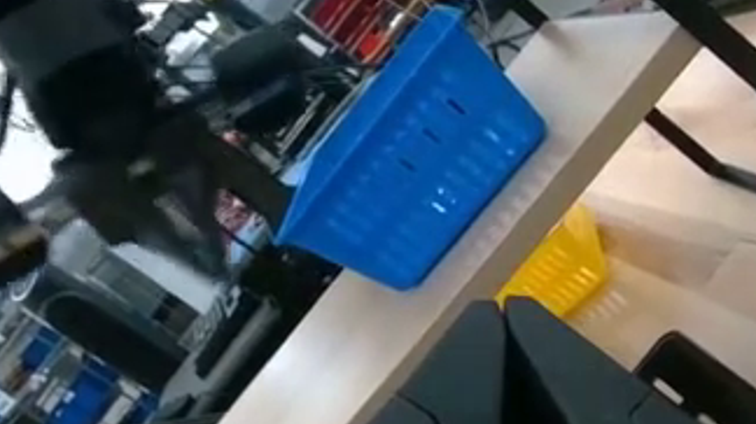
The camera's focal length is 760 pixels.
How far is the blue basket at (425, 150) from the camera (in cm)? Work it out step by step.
Actual size ≈ 9.8 cm
Edge pixels: (329, 257), (493, 66)
Size in pixels = √((493 - 329)² + (257 - 66)²) = 252 px
Distance from the camera = focal length × actual size / size in pixels = 760 × 9.8 / 252 = 29.6 cm
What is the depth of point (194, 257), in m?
0.362
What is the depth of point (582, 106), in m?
0.284
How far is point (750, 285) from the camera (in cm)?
37.8
